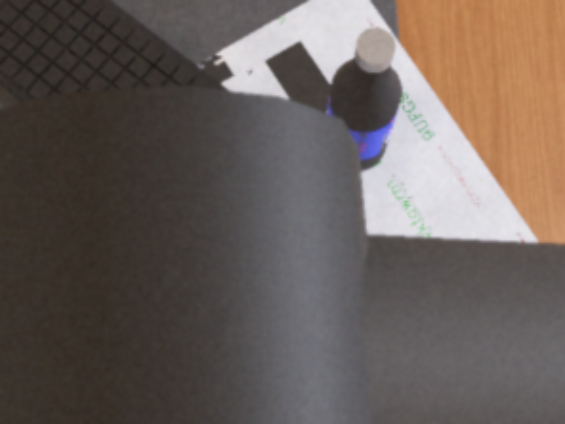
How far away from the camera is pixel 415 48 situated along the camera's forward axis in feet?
5.93

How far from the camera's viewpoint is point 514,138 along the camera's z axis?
177.2 centimetres

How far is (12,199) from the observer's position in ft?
0.80

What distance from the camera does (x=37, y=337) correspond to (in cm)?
23.4

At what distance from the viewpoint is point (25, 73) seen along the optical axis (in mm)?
1085

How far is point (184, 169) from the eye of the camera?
24.0 centimetres

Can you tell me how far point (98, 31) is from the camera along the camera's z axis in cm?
109.6

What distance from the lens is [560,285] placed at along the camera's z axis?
0.982 ft

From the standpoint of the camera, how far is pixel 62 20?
1102 millimetres
